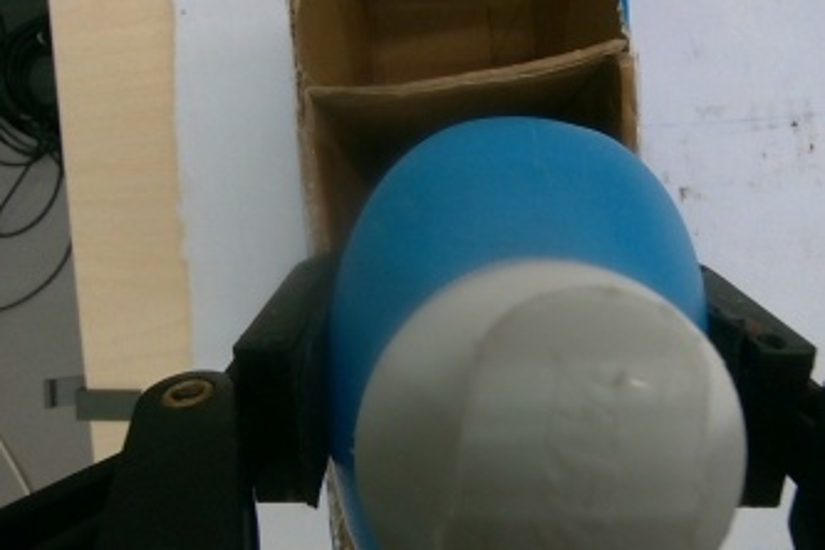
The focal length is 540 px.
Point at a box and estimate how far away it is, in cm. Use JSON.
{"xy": [442, 40], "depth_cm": 31.0}
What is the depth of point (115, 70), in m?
0.334
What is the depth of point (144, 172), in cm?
33.6
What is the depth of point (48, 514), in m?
0.062
